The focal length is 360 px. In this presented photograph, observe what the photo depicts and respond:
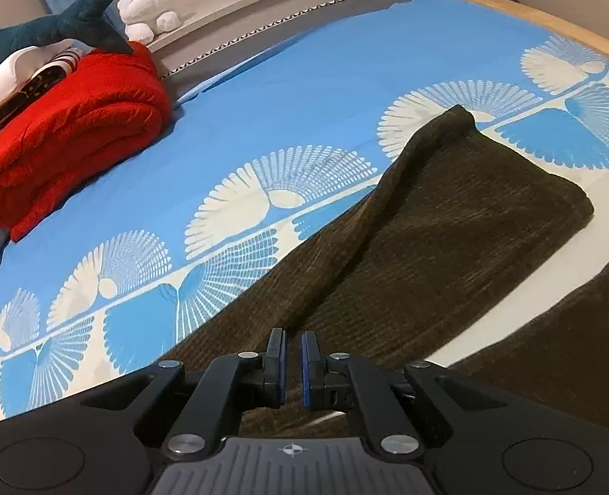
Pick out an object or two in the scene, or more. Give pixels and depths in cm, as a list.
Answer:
- dark brown pants (442, 230): 34.7 cm
- blue fan-print bedsheet (277, 89): 70.5 cm

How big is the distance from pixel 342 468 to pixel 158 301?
428 mm

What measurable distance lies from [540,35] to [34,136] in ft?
3.538

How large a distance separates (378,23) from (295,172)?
589mm

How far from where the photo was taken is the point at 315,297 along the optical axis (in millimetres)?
341

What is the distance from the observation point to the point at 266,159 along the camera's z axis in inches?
21.45

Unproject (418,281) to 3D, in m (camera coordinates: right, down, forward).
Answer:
(0.106, 0.031, 0.324)

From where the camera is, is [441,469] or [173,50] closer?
[441,469]

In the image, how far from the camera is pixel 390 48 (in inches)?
26.35

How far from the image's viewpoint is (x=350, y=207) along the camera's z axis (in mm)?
415

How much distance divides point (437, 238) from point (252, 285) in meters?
0.195

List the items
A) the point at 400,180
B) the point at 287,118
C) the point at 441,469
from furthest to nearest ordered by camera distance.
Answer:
the point at 287,118 > the point at 400,180 > the point at 441,469

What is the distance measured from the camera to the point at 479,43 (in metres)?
0.571

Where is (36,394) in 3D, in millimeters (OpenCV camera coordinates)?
(-402, 219, 400)

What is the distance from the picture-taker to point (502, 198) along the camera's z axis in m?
0.345

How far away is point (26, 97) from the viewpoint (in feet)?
2.096

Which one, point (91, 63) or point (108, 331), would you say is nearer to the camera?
point (108, 331)

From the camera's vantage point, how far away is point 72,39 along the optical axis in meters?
0.694
